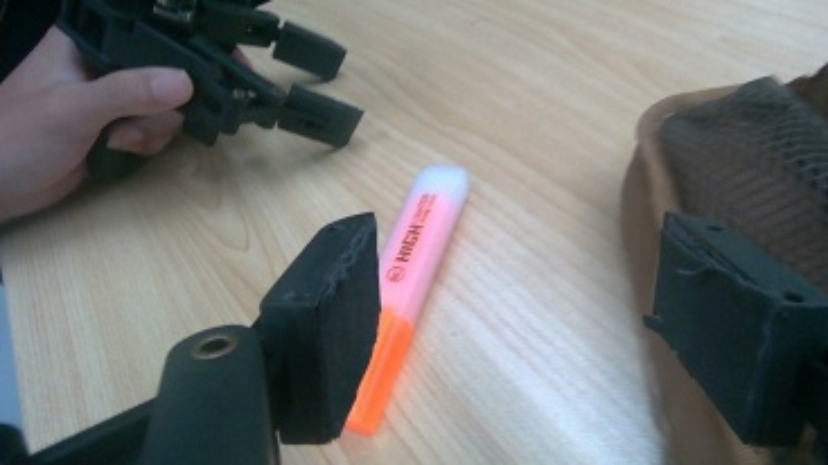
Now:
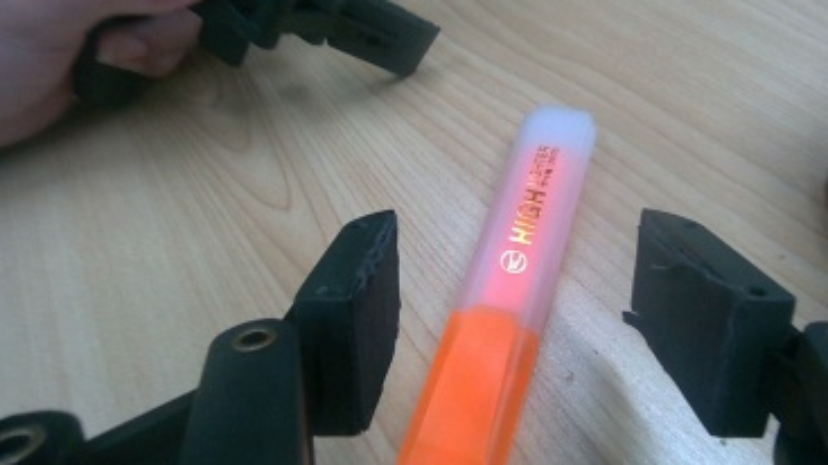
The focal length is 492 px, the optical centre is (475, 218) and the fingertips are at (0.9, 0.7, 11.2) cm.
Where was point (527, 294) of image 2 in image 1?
[403, 295]
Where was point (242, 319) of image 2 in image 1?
[205, 327]
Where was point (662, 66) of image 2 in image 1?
[529, 131]
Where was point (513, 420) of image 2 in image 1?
[389, 377]
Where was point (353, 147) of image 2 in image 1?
[297, 202]
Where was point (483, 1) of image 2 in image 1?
[404, 85]
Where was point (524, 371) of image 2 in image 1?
[399, 346]
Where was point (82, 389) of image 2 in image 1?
[91, 383]
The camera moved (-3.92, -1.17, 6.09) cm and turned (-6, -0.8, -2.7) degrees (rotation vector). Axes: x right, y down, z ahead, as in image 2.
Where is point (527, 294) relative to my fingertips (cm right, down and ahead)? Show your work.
Same point in image 1: (403, 295)
Lens distortion: small
Corrected for the turn = (403, 295) rotated by (6, 0.8, 2.7) degrees = (408, 240)
Parallax in x = 408 − 527 = -119 px
Pixels from centre = 408 − 475 = -67 px
Depth = (focal length × move right − pixels from centre × move ahead) / parallax = (492 × (-3.92) − (-67) × 6.09) / (-119) = (-1928.64 − (-408.03)) / (-119) = -1520.61 / (-119) = 12.8 cm
Right of the camera = (x − centre x) × depth / focal length = (527 − 475) × 12.8 / 492 = 1.4 cm
Down from the camera = (y − centre y) × depth / focal length = (294 − 218) × 12.8 / 492 = 2.0 cm
Offset = (right, down, depth) − fingertips = (1.4, 2.0, 12.8) − (0.9, 0.7, 11.2) = (0.5, 1.3, 1.6) cm
Between the fingers? maybe
